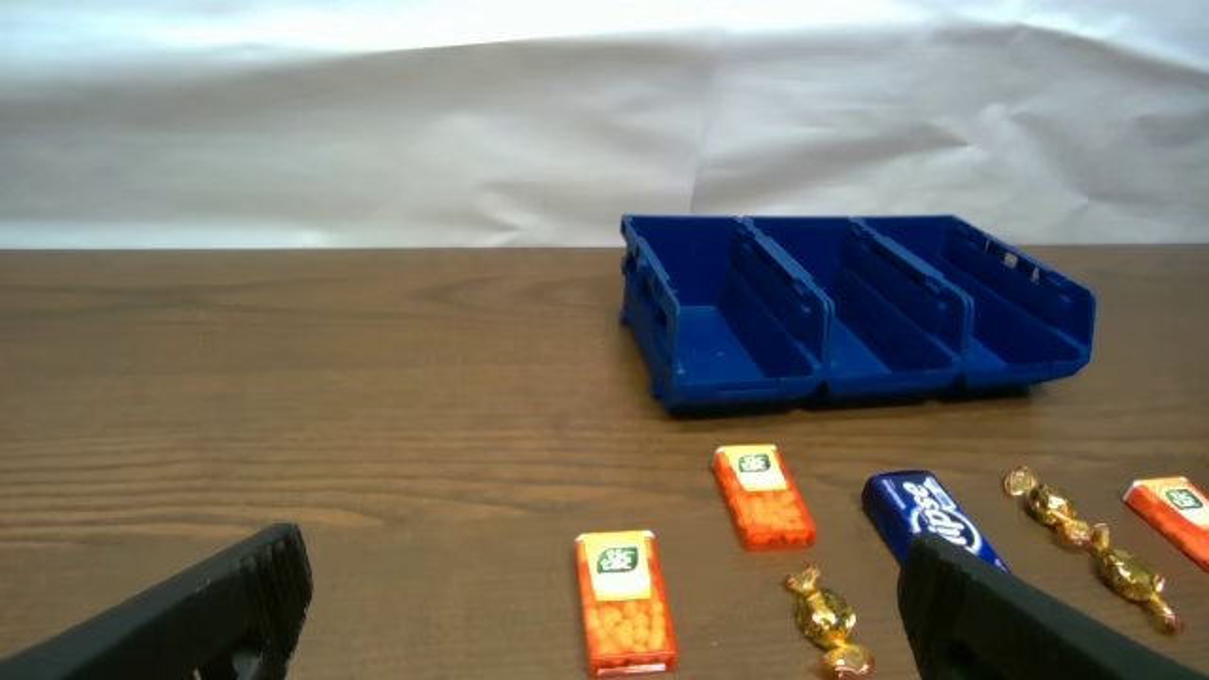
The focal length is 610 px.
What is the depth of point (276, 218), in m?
0.58
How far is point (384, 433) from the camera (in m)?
0.37
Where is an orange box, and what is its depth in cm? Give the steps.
Position in the image: (624, 595)
Opposite edges: (581, 607), (666, 597)
Size in pixels = √((666 - 581)² + (607 - 597)²) = 86 px
Actual size ≈ 3.8 cm
Distance from the camera = focal length · actual size / size in pixels = 610 · 3.8 / 86 = 27.0 cm
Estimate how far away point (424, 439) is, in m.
0.37
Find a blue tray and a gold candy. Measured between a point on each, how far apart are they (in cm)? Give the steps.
Blue tray: pixel (790, 310), depth ≈ 40.7 cm
Gold candy: pixel (824, 612), depth ≈ 27.4 cm
Difference across the image ≈ 14.6 cm
Depth difference = 40.7 - 27.4 = 13.3 cm
Distance = √(difference across the image² + depth difference²) = √(14.6² + 13.3²) = 19.7 cm
